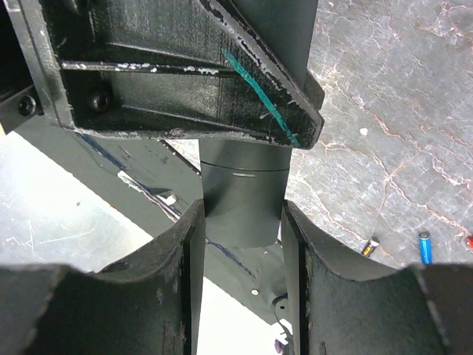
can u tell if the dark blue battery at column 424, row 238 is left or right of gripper Right.
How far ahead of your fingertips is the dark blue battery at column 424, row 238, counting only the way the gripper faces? 2.4 in.
